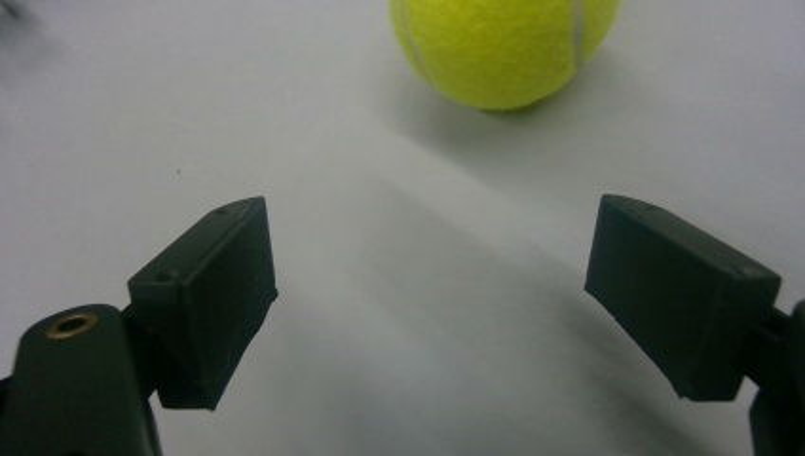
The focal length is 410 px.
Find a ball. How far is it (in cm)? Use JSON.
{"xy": [504, 44], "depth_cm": 10.3}
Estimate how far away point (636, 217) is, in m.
0.080
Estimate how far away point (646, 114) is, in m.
0.130
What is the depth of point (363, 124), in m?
0.160
